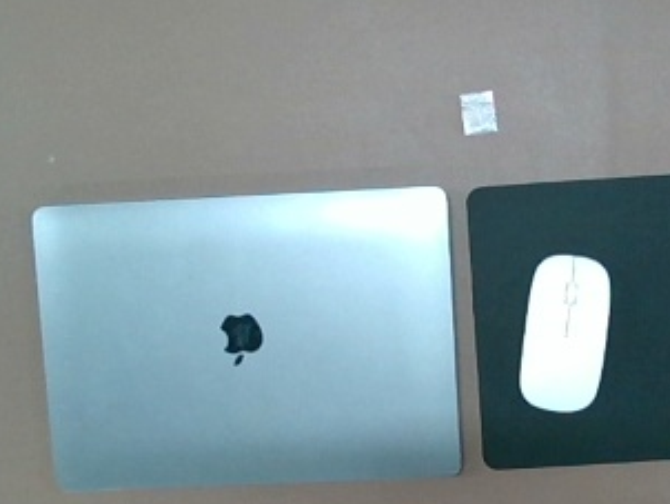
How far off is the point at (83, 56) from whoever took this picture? 66.9 centimeters.
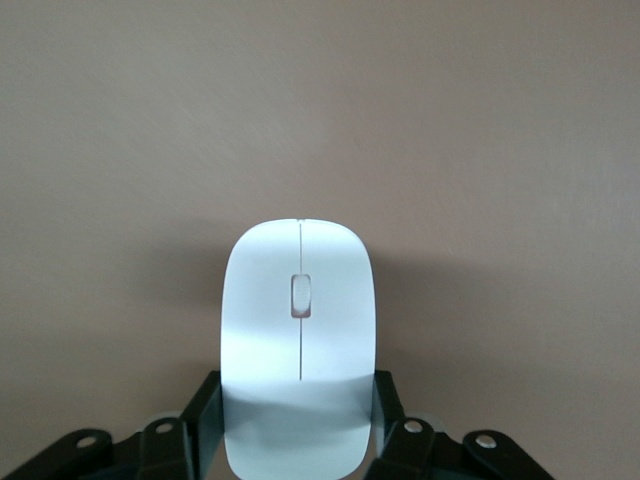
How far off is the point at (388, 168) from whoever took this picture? 20.4 centimeters.
